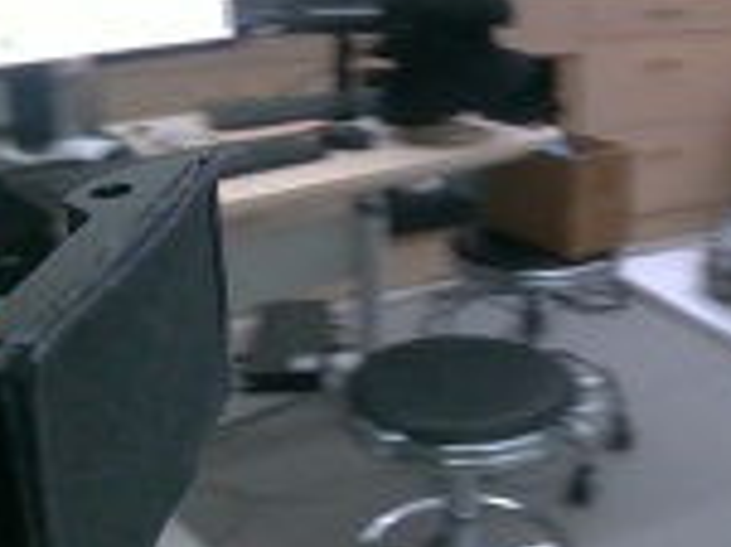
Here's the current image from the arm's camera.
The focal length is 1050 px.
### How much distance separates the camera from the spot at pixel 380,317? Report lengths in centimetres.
219.2 centimetres

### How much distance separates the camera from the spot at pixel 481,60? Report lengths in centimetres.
172.2 centimetres

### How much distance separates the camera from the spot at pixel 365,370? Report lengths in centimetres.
147.6 centimetres

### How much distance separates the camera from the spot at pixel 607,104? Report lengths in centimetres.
301.1 centimetres

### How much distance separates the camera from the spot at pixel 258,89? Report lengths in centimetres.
262.7 centimetres

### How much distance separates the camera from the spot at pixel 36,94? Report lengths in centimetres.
175.4 centimetres

